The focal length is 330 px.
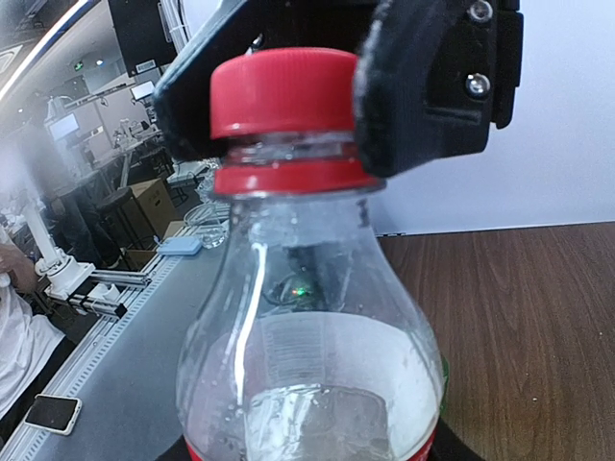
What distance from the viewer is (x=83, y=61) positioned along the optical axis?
10.579 ft

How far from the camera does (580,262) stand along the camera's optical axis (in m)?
0.434

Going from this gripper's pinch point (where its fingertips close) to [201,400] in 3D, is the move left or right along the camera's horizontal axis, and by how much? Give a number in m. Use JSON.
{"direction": "left", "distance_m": 0.022}

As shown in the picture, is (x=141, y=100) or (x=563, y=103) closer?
(x=563, y=103)

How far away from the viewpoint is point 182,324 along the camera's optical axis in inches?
22.93

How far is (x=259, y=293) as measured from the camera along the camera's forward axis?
5.2cm

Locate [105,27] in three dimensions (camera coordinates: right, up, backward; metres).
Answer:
(-2.738, 2.663, -3.135)

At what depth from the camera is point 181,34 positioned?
0.564 meters

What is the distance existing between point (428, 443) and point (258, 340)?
0.036 metres

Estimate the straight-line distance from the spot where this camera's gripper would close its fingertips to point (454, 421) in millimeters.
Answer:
326

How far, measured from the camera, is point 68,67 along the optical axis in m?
3.149

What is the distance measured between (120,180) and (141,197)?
37.67 inches

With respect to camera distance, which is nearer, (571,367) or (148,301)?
(571,367)

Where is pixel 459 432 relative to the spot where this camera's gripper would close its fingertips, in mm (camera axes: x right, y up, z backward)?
(169, -181, -206)

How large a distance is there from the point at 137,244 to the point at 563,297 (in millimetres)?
2730

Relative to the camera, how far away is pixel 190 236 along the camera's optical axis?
85.4 centimetres

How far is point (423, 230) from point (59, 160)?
331.7 centimetres

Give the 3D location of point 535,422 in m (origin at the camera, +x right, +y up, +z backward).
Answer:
(0.260, -0.225, -0.270)

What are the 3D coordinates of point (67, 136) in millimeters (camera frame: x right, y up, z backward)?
(-2458, 922, -2553)

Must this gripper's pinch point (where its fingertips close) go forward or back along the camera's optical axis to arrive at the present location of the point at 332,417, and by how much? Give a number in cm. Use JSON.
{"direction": "back", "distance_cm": 4.7}

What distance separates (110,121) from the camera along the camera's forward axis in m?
3.051

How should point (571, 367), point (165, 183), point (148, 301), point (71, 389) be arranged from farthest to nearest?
point (165, 183), point (148, 301), point (71, 389), point (571, 367)

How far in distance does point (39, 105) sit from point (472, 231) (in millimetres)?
3702

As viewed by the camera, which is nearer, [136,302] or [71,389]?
[71,389]

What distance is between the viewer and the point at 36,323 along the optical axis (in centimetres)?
67.0

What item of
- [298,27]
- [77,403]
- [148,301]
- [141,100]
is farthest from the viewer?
[141,100]

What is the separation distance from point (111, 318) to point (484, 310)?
772 mm
